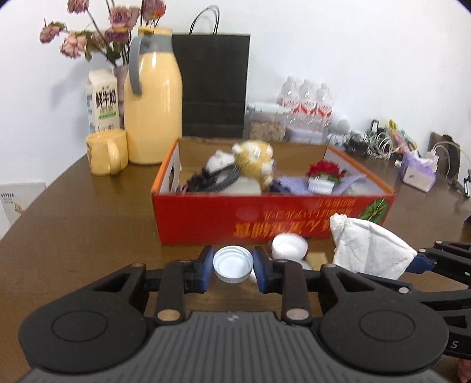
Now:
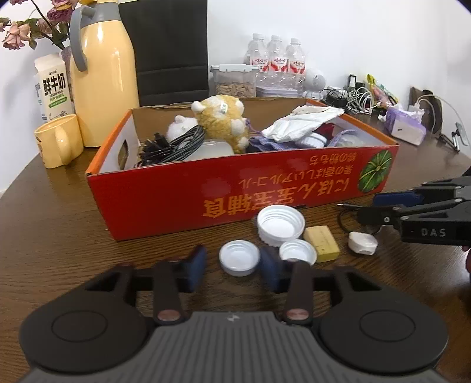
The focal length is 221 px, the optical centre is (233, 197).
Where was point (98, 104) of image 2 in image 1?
[147, 127]
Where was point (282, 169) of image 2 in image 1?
[295, 207]
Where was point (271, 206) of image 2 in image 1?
[284, 234]
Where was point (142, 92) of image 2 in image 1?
[186, 119]
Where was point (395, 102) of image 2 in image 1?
[413, 148]
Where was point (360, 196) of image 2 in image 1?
hidden
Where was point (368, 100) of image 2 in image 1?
[388, 145]
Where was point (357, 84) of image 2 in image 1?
[378, 129]
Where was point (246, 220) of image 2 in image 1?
[264, 243]
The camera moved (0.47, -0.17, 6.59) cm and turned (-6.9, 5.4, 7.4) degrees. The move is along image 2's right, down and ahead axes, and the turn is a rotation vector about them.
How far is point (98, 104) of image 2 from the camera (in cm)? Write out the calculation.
In image 1: (147, 127)
Lens distortion: too large to triangulate
Depth ≈ 32.0 cm
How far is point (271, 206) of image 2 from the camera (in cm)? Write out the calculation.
In image 1: (284, 234)
Lens distortion: small
Corrected for the turn = (284, 234) rotated by (6.9, -5.4, -7.4) degrees = (265, 201)
Parallax in x = 265 - 271 = -6 px, too small to triangulate
Depth ≈ 19.7 cm
